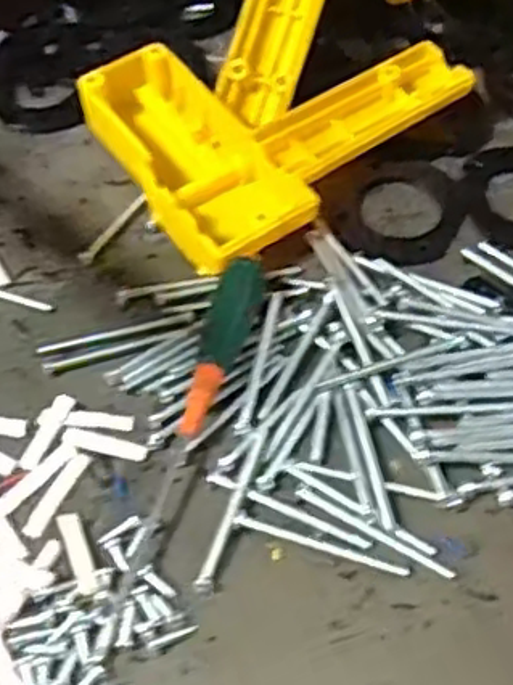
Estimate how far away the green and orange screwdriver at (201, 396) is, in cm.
30.8
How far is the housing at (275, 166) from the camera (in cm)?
38.8
